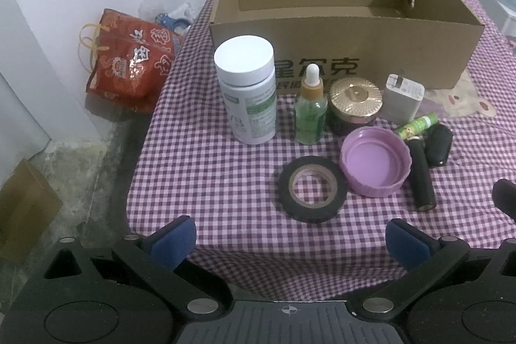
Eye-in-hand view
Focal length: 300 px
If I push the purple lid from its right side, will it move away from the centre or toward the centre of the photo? toward the centre
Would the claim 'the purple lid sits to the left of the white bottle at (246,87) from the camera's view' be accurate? no
